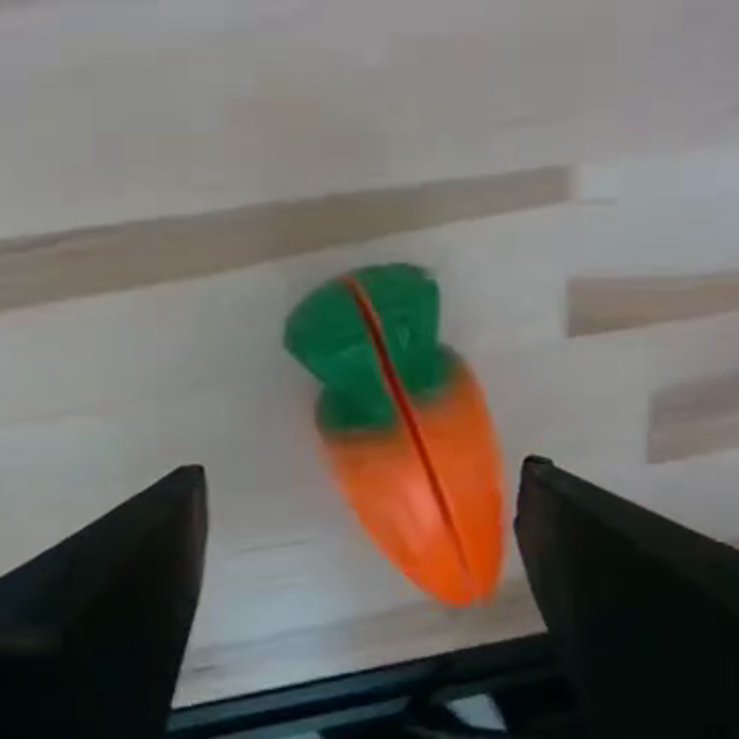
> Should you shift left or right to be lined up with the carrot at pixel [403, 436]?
right
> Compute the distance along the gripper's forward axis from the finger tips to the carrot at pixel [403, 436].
about 29 mm
